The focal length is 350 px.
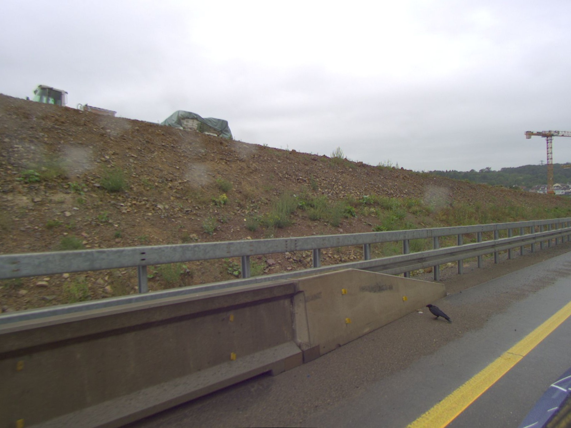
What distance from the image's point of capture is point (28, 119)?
10305mm

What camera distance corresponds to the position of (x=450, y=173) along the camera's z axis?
103ft

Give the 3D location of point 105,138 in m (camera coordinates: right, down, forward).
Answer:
(-5.79, -2.33, 11.24)

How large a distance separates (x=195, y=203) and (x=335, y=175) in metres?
9.54

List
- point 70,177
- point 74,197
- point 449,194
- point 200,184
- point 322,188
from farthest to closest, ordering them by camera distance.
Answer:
1. point 449,194
2. point 322,188
3. point 200,184
4. point 70,177
5. point 74,197

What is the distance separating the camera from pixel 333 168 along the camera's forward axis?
748 inches

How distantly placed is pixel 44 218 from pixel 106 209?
3.98 ft

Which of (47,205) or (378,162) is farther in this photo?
(378,162)

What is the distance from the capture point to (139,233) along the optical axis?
792 cm

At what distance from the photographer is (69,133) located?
10649mm

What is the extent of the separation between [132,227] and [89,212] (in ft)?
3.38

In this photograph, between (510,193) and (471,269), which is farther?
(510,193)

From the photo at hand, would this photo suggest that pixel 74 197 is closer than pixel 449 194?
Yes

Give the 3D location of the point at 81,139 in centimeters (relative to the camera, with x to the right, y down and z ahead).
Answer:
(-623, -218, 1067)

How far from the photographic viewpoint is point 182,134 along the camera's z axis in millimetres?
14824

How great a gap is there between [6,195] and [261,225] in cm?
623

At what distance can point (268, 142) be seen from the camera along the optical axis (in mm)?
18874

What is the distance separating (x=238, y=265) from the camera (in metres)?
7.93

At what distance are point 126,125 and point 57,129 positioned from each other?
2.90 meters

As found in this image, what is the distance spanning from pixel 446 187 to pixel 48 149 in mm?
26346

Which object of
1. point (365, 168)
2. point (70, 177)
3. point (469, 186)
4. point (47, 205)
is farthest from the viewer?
point (469, 186)

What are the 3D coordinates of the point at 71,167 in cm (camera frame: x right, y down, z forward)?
(-572, -119, 935)

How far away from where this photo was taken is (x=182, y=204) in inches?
395
